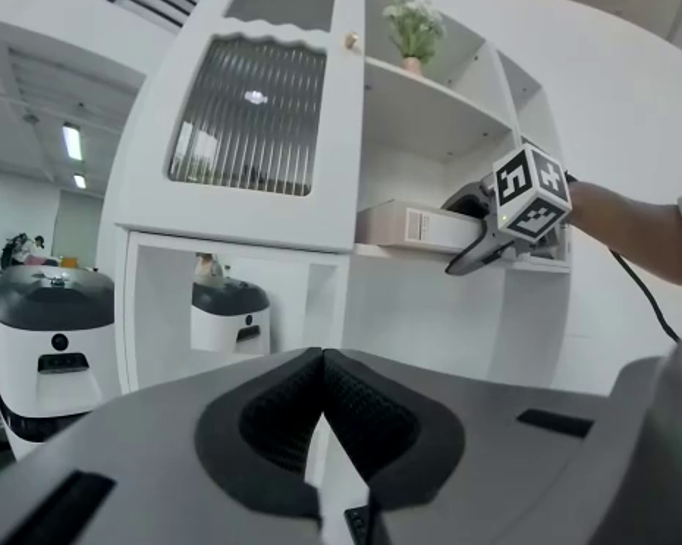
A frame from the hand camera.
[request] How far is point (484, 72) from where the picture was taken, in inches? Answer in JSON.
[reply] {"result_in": 16.2}
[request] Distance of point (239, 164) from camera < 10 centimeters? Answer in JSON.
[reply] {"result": false}
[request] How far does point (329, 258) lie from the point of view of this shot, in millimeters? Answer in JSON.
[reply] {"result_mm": 275}
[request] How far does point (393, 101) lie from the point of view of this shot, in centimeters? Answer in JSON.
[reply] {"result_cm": 36.2}
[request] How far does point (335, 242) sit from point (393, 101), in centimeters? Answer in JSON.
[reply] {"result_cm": 34.0}
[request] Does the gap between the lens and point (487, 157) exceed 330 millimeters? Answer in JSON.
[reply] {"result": true}
